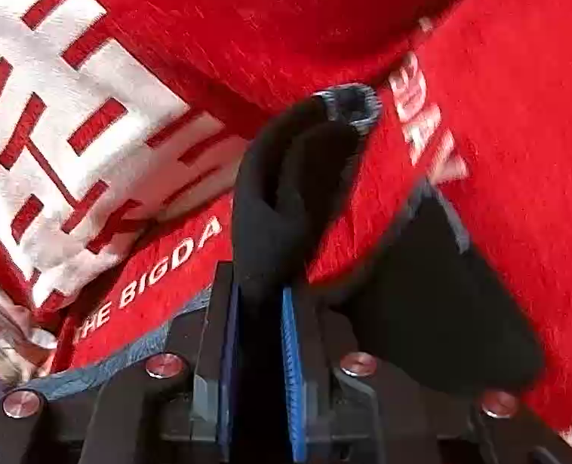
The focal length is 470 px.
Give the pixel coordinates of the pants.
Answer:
[291,187]

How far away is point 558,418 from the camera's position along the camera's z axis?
14.9 cm

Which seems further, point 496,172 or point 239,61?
point 239,61

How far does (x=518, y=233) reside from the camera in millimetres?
203

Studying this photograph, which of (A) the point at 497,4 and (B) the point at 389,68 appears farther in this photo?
(B) the point at 389,68

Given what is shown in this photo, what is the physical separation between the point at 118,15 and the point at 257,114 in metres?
0.141

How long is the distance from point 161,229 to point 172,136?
15.0 centimetres

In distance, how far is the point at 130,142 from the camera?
0.379 m

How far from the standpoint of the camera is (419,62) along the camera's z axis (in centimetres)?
32.2

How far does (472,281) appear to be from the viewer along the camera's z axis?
20.3 centimetres

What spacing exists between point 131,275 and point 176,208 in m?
0.095

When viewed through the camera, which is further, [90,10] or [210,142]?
[210,142]

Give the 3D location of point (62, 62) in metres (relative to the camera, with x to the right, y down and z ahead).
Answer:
(-0.191, -0.140, 0.344)

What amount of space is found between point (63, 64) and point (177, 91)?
10.7cm

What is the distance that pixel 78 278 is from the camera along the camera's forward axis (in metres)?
0.494

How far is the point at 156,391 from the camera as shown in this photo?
78mm

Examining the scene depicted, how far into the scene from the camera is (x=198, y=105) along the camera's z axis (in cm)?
36.1

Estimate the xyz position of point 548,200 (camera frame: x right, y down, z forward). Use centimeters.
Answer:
(12.5, -1.0, 19.6)
